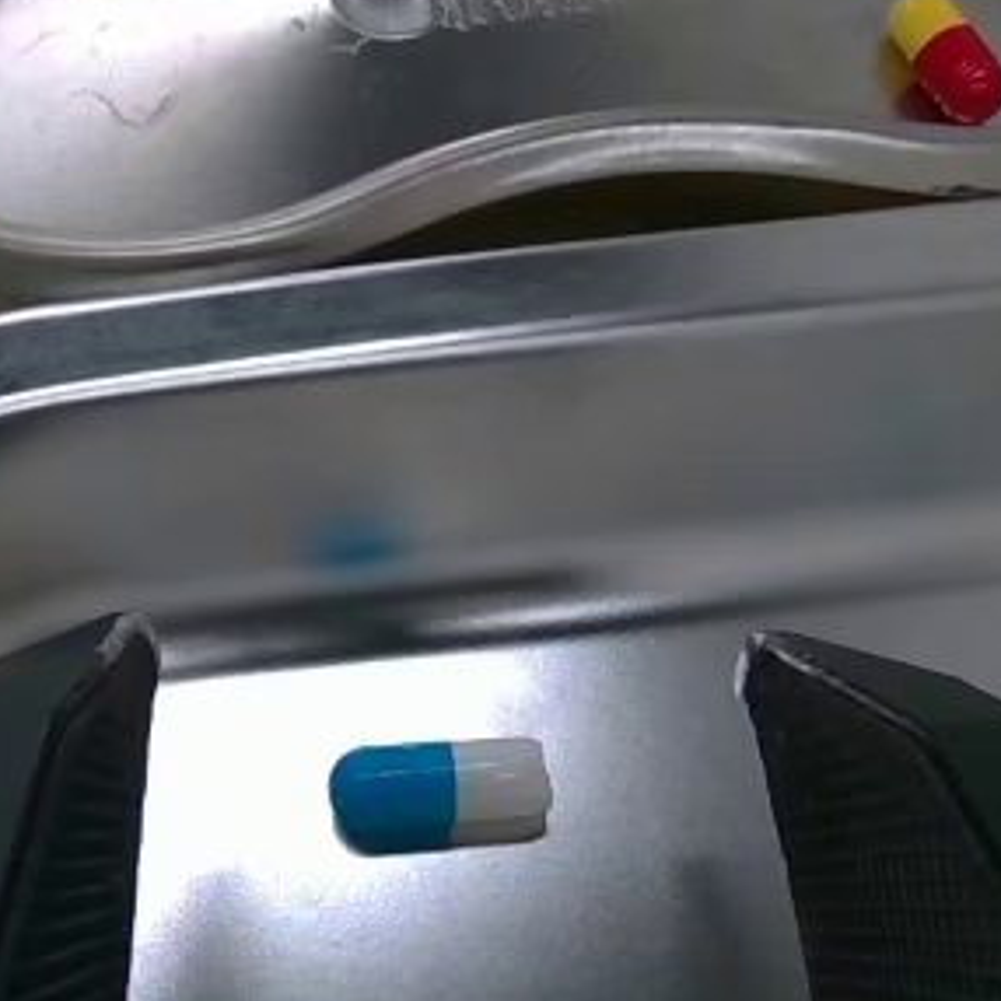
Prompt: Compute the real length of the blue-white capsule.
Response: ~2.1 centimetres

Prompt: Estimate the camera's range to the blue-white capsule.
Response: ~12.6 centimetres

